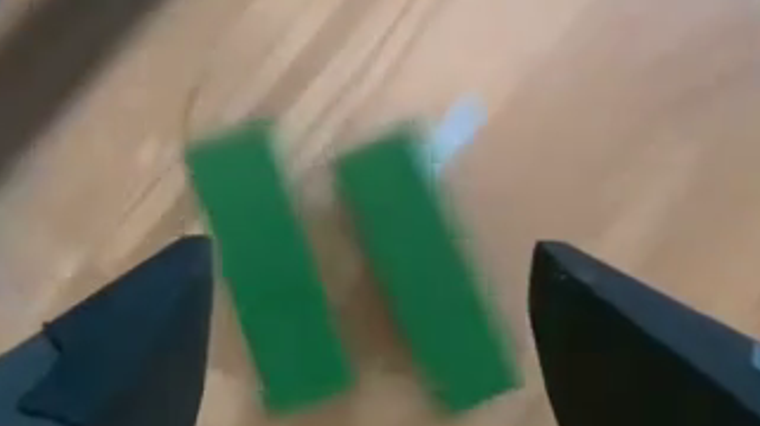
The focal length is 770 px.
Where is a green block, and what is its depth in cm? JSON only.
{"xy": [301, 358], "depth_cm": 20.3}
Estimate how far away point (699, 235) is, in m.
0.214
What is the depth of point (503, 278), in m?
0.212
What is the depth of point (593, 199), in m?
0.215
